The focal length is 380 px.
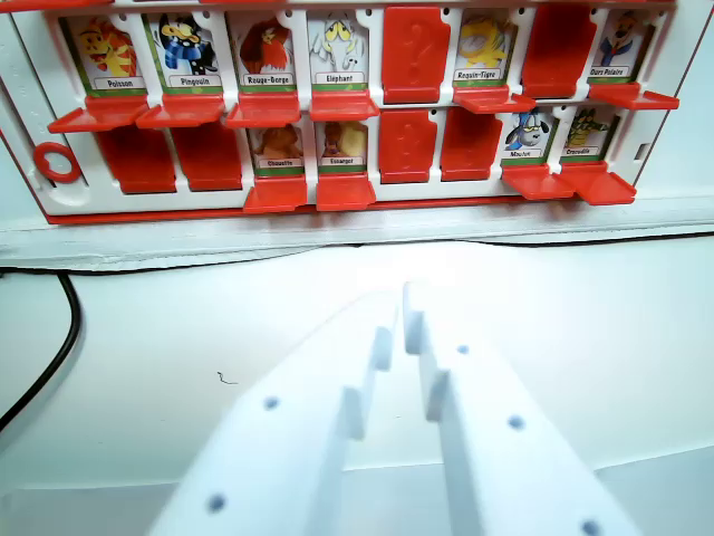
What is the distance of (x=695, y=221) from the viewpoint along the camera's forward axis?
0.770 feet

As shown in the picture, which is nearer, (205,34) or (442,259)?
(205,34)

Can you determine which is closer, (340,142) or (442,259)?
(340,142)

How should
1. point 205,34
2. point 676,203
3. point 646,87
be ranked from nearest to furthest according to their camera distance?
1. point 205,34
2. point 646,87
3. point 676,203

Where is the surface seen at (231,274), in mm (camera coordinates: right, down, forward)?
(-73, 12, 223)

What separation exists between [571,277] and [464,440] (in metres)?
0.213

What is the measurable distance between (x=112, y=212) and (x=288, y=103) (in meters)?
0.114

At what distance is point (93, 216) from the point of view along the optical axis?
20.3 centimetres

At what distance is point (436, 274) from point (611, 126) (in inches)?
4.69

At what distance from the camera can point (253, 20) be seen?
159mm

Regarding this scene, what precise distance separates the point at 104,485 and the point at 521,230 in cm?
26.6

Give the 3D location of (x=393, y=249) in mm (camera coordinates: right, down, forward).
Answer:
(21, -2, 230)

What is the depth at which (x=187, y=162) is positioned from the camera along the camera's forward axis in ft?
0.616

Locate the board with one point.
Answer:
(18, 101)

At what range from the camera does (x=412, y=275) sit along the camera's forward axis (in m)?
0.229

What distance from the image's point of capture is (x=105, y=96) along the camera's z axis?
171 millimetres

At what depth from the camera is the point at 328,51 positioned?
0.170 metres

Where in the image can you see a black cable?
[76,317]

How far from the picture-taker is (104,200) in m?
0.196
